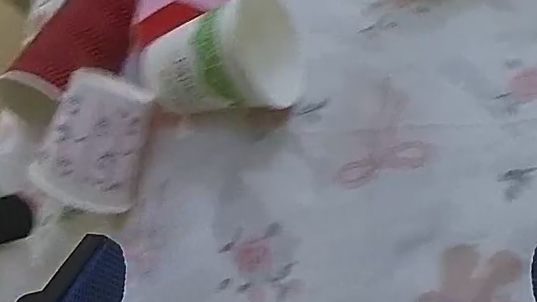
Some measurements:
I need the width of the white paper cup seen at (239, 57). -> The white paper cup seen at (239, 57) is approximately 58 millimetres in width.
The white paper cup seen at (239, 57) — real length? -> In real life, the white paper cup seen at (239, 57) is about 97 millimetres long.
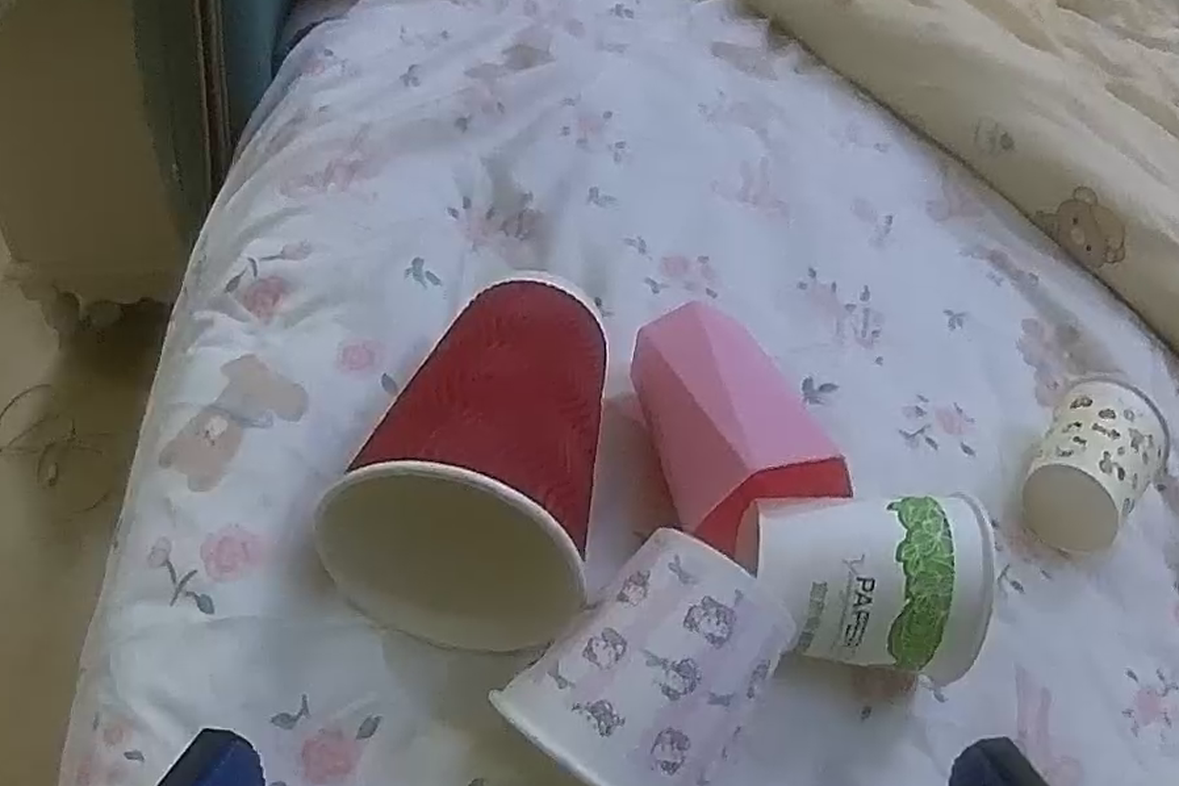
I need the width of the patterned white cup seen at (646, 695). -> The patterned white cup seen at (646, 695) is approximately 72 millimetres in width.
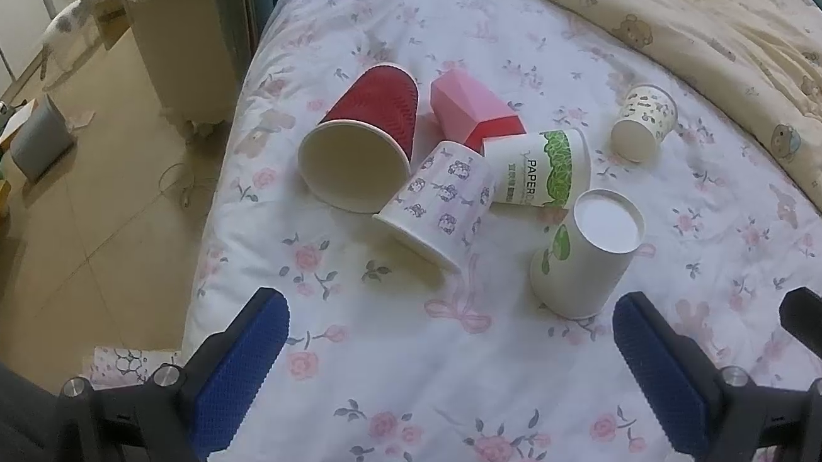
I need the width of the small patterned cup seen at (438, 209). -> The small patterned cup seen at (438, 209) is approximately 55 millimetres in width.
